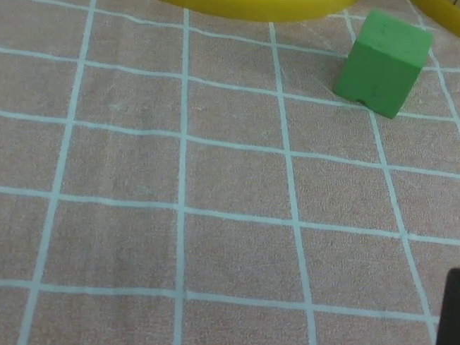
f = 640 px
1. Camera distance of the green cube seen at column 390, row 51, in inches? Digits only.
12.0
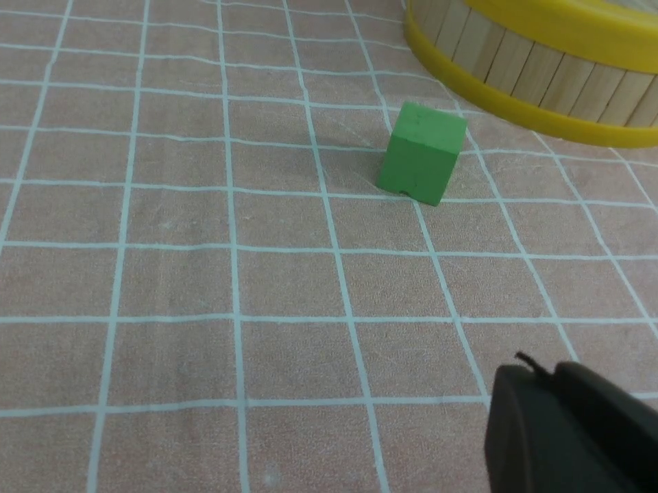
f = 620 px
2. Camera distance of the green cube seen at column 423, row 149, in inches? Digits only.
11.9
